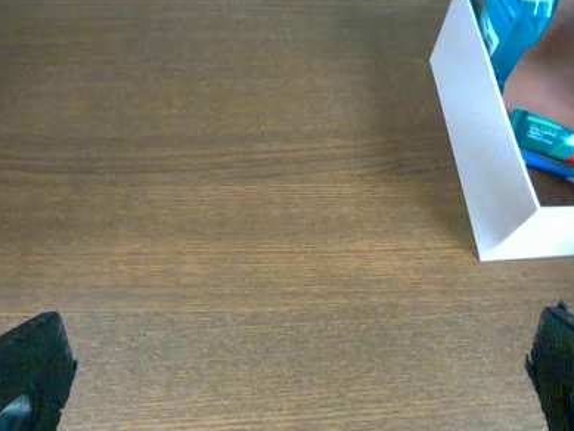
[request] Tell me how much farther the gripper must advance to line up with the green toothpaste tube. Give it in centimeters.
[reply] 28.4
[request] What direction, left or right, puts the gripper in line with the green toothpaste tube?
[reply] right
